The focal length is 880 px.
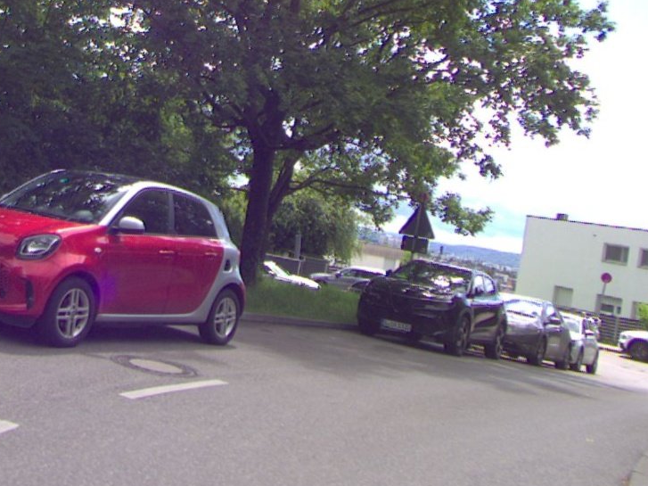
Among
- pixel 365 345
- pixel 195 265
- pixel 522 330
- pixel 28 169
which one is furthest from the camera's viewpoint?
pixel 522 330

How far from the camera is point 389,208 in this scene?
33851mm

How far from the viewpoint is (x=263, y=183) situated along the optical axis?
20954mm

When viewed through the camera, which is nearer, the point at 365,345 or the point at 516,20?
the point at 365,345

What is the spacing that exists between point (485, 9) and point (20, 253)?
63.9 ft

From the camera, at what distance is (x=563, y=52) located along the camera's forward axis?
20.0 m

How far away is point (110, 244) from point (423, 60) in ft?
49.1

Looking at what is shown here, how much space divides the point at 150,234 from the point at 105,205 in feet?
3.05

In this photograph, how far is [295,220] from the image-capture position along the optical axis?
52.4m

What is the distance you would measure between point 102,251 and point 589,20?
17.7 meters

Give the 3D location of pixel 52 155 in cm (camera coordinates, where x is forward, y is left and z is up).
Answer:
(1711, 546, 166)

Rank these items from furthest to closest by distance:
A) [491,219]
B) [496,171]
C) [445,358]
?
[491,219] → [496,171] → [445,358]

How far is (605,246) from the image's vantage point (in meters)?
51.8

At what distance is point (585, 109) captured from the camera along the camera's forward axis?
867 inches

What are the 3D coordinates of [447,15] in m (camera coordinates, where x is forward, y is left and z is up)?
(22.47, -2.95, 5.40)

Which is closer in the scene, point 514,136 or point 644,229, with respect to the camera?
point 514,136

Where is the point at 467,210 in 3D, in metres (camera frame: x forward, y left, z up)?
(30.23, -4.43, 1.08)

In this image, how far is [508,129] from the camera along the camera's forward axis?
902 inches

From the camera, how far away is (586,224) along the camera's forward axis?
52.7 m

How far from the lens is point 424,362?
1280 centimetres

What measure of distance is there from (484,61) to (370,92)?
4626 millimetres

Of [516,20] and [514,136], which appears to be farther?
[514,136]

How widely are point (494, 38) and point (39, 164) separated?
1049 centimetres
